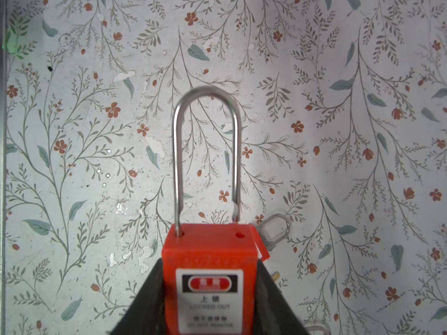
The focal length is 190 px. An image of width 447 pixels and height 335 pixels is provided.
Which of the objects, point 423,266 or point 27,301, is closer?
point 27,301

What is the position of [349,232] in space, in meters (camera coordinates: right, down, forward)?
(0.165, 0.080, 0.265)

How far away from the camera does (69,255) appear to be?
0.216m

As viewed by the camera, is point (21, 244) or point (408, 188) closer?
point (21, 244)

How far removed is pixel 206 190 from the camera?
0.244 m

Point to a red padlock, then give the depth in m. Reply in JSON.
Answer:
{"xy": [209, 261], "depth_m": 0.074}

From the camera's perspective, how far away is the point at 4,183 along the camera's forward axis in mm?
212

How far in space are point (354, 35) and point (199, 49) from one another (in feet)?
0.762

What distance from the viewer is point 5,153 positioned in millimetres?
214

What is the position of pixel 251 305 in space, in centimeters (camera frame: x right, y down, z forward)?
(1.1, 5.2, 7.9)

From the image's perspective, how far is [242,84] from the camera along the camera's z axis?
26.1cm

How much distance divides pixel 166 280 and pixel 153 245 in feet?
0.574

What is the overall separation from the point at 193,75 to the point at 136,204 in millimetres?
178

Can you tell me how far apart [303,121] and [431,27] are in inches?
10.16

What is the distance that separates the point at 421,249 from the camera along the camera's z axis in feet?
0.907

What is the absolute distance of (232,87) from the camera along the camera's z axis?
259 mm

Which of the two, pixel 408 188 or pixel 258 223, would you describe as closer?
pixel 258 223

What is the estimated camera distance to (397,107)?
0.951 feet
